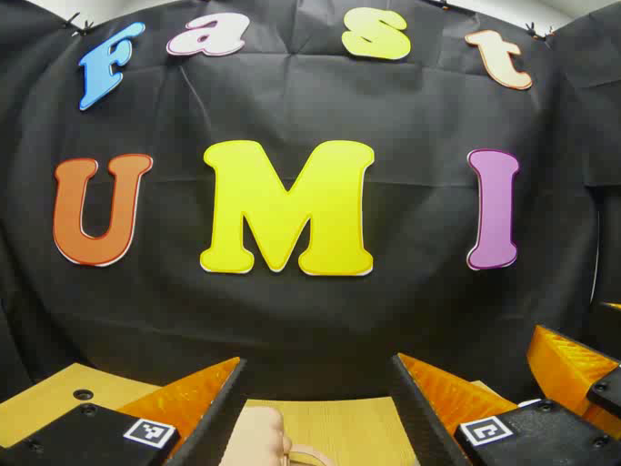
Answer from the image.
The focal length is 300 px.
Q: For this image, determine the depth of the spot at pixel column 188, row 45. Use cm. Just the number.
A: 57.3
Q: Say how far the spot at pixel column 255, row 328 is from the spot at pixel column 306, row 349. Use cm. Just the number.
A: 11.1
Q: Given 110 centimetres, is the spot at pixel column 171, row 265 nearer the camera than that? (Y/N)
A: Y
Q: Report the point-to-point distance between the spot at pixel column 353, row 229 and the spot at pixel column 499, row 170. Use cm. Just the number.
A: 38.3
